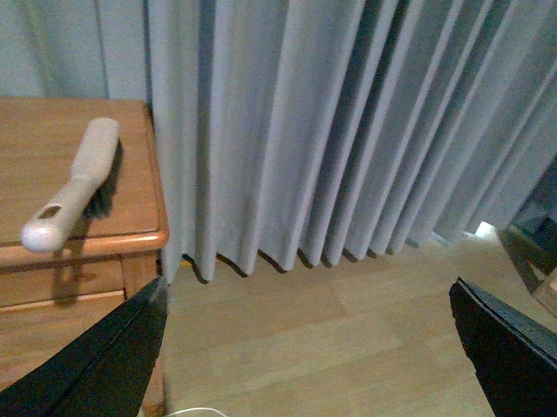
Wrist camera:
Is it more than 200 centimetres from the camera to the surface at (468, 72)? nope
Could you check if the surface at (130, 88) is closer to the camera than 40 centimetres? nope
I'm trying to tell which is farther from the camera, the floor located at (332, 348) or the surface at (486, 135). the surface at (486, 135)
Taking depth into account, what's the distance between the floor located at (332, 348) and the surface at (486, 135)? 79.0 centimetres
Find the depth of the surface at (315, 275). 111.2 centimetres
is the surface at (124, 312) further away than 5 centimetres from cam yep
